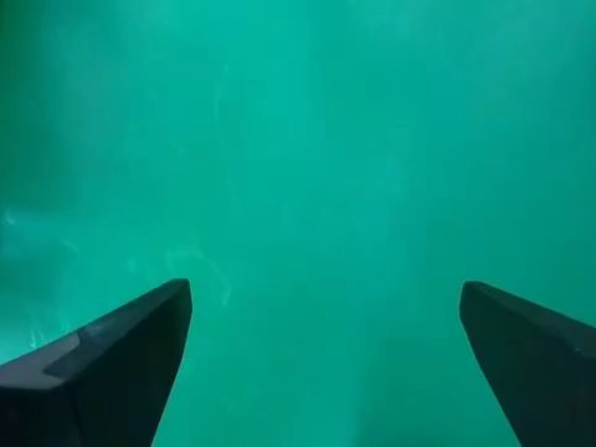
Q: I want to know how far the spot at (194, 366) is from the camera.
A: Its depth is about 11.2 inches.
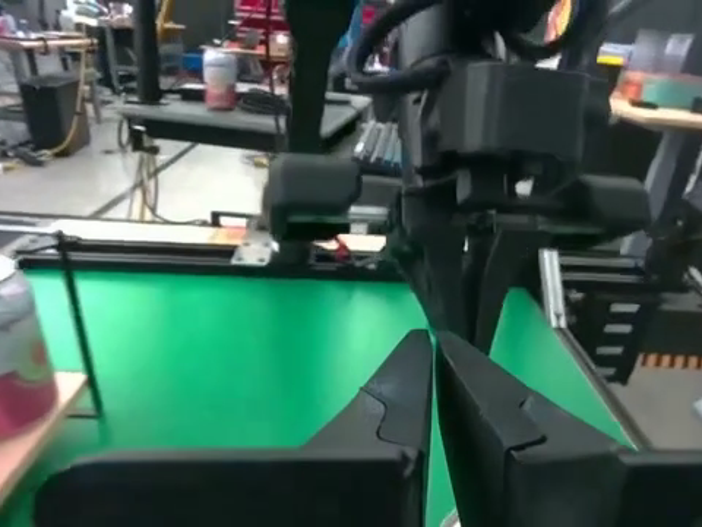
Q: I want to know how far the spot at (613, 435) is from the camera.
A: Its depth is about 17.6 inches.
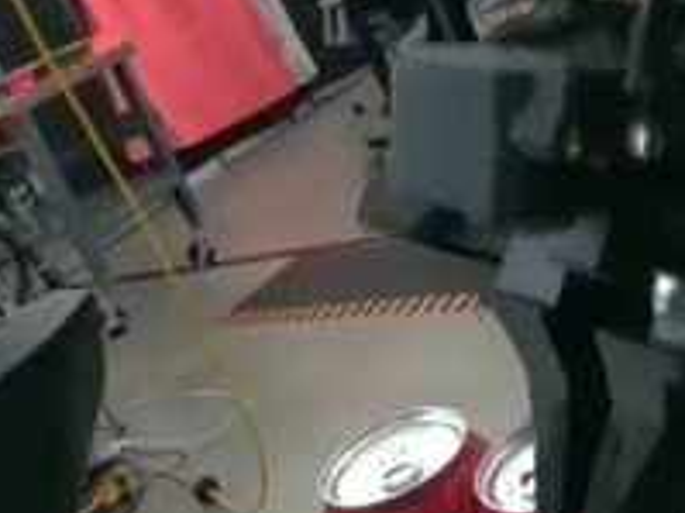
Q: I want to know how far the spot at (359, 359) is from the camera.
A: Its depth is about 122.0 inches.
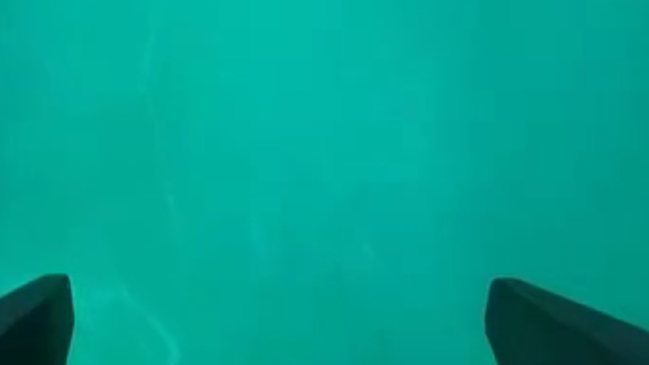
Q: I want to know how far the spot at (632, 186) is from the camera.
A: Its depth is about 11.5 inches.
